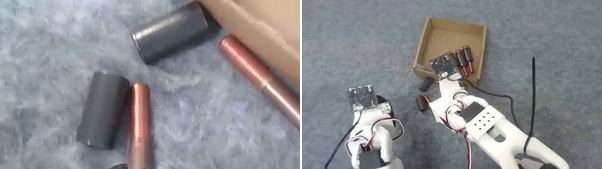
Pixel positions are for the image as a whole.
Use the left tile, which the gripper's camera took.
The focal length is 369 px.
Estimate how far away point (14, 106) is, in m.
0.20
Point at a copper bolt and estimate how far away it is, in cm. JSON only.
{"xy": [139, 126], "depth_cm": 17.8}
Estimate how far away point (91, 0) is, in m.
0.20
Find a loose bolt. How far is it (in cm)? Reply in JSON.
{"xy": [285, 103], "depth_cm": 16.6}
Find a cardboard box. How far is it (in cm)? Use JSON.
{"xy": [262, 28], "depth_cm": 15.0}
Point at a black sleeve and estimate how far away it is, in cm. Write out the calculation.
Position in the image: (103, 109)
Opposite edges: (94, 148), (115, 75)
Size in the image = sqrt((115 - 94)**2 + (148 - 75)**2) = 76 px
Physical size ~ 3.7 cm
Distance from the camera = focal length * physical size / size in the image = 369 * 3.7 / 76 = 18.0 cm
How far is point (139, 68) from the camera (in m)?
0.19
